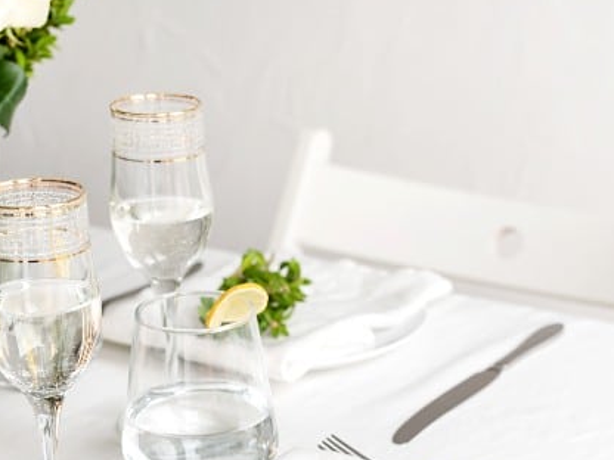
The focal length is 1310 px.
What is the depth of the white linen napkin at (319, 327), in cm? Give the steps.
Opposite edges: (108, 309), (432, 309)
True span ≈ 28.2 cm
Apparent span = 432 − 108 = 324 px
Distance from the camera = focal length × true span / apparent span = 1310 × 28.2 / 324 = 114.0 cm
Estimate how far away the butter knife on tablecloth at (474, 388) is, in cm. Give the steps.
Opposite edges: (391, 442), (561, 322)
True span ≈ 16.4 cm
Apparent span = √((561 − 391)² + (442 − 322)²) = 208 px
Distance from the camera = focal length × true span / apparent span = 1310 × 16.4 / 208 = 103.3 cm
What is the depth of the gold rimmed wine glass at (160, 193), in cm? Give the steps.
Opposite edges: (160, 92), (160, 293)
True span ≈ 15.2 cm
Apparent span = 293 − 92 = 201 px
Distance from the camera = focal length × true span / apparent span = 1310 × 15.2 / 201 = 99.1 cm
